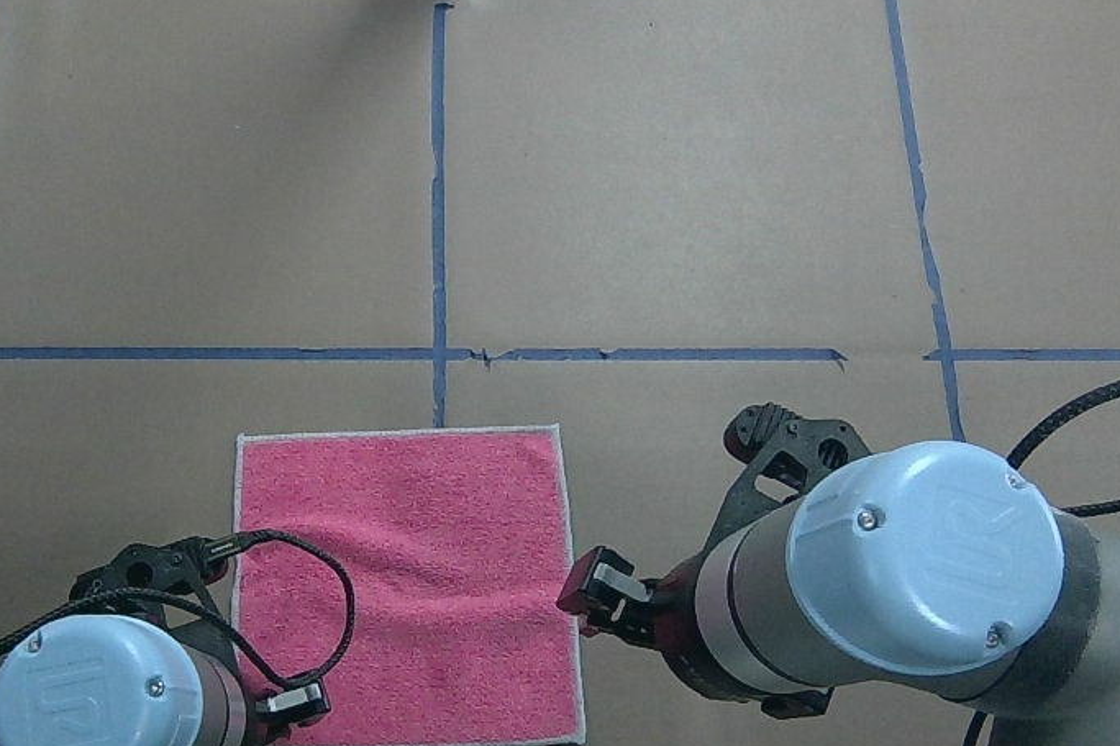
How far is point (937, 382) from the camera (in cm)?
89.3
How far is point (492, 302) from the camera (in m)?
0.915
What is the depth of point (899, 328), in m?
0.905
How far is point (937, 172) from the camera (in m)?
0.967
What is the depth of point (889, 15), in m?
1.021
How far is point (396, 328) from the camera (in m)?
0.905
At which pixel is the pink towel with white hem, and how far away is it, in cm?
(412, 574), 82.9 cm
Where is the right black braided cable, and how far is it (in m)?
(1099, 399), 0.917 m
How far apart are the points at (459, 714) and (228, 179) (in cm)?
48.2
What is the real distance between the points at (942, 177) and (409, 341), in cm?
47.3
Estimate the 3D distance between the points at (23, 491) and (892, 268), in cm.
70.5
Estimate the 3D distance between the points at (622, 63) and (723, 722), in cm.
57.2
